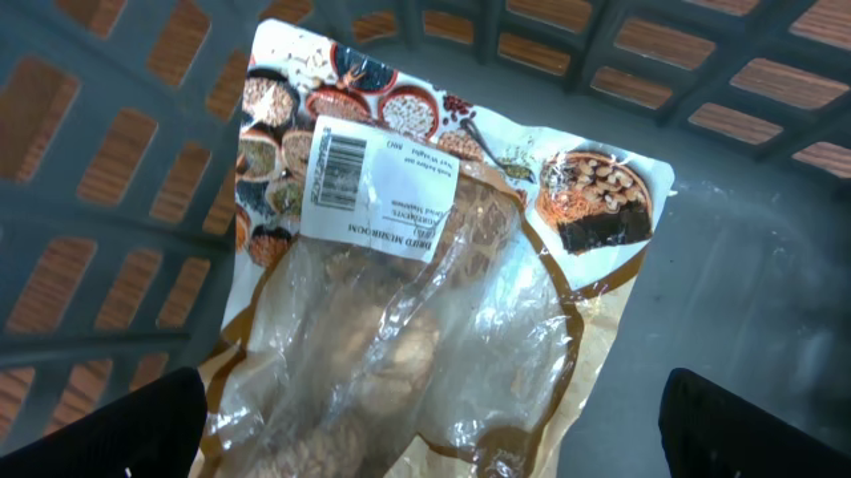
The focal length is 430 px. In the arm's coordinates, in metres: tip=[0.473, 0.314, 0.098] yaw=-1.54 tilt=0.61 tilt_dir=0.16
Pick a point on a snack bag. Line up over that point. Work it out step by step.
Snack bag: at (353, 371)
Going straight down, the gripper lands at: (438, 362)
Error right in the image ~ -0.028 m
Error up in the image ~ -0.002 m
Image right, in the arm's axes = (cos(yaw), sin(yaw)) = (cos(-1.54), sin(-1.54)) = (0.031, -1.000)
Image up, in the arm's axes = (-sin(yaw), cos(yaw)) = (1.000, 0.031)
Move = error right * image right + error up * image up = -0.028 * (0.031, -1.000) + (-0.002) * (1.000, 0.031) = (-0.003, 0.028) m
New position = tip + move = (0.473, 0.314) + (-0.003, 0.028) = (0.470, 0.342) m
Distance to move = sqrt((-0.003)**2 + 0.028**2) = 0.028 m
Lined up before moving (within 0.02 m)? 0.028 >= 0.02, so no
